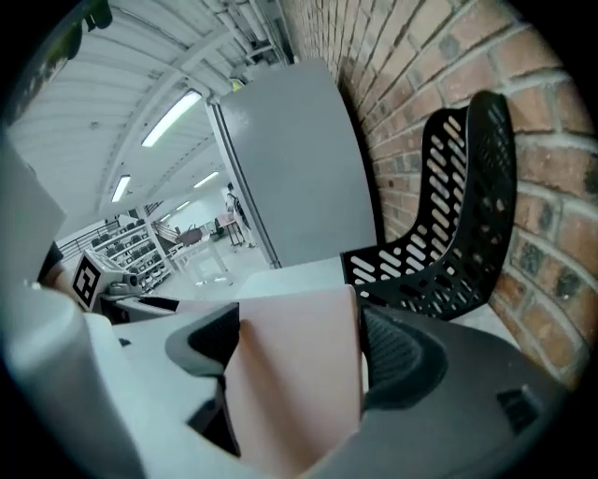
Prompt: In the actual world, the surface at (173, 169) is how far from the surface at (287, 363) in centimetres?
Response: 475.0cm

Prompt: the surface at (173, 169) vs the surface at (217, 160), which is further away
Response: the surface at (217, 160)

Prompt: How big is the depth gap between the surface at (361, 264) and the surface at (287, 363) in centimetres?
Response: 12.9cm

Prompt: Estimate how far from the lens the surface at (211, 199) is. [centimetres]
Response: 397.6cm

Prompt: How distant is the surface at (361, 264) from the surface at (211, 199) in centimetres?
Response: 486.8cm

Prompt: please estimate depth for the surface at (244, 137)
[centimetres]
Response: 49.3cm

